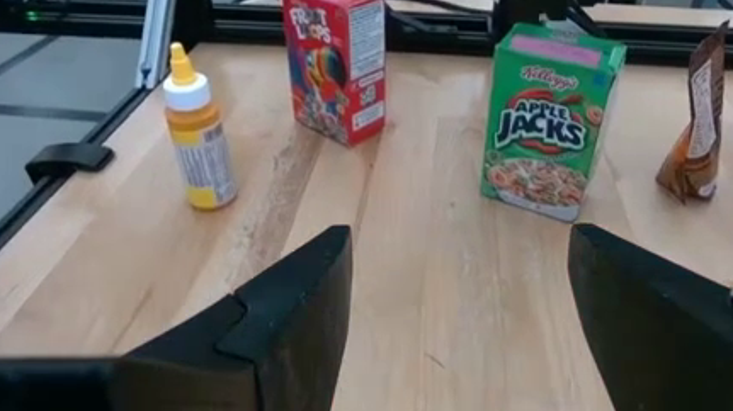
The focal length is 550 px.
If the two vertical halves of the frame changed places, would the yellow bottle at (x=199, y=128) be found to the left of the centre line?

no

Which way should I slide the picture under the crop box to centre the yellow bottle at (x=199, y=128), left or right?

right

